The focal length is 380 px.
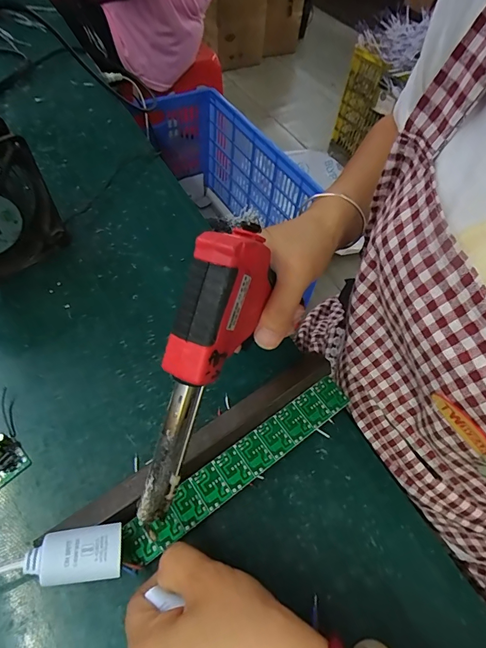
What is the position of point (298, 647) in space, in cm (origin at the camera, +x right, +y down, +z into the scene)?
(2.4, 14.0, 16.5)

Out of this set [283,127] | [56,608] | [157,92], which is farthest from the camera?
[283,127]

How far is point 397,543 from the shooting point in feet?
0.863

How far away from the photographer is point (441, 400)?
0.696ft

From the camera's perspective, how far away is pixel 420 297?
20.8 centimetres

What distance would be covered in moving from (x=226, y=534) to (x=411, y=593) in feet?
0.413

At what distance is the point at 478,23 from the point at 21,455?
1.243 ft

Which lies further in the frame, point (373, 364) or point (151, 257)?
point (151, 257)

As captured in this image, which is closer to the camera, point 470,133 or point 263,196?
point 470,133

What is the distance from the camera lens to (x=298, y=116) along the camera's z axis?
1.928 meters

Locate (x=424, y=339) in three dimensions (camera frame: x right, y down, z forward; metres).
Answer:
(0.101, 0.009, 0.211)

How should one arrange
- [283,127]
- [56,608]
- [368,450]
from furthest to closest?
[283,127] → [368,450] → [56,608]

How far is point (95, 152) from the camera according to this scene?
1.530 feet

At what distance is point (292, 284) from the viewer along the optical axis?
244 mm

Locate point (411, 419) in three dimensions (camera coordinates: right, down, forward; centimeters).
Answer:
(11.8, 6.7, 26.7)

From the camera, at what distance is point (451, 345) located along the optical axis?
19.5 cm

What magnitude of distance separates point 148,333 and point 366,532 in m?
0.230

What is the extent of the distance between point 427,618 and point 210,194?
1399mm

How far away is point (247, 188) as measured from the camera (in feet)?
3.981

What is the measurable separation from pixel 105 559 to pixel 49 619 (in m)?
0.060

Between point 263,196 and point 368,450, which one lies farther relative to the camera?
point 263,196

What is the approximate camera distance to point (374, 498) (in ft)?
0.906

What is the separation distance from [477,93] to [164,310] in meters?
0.270
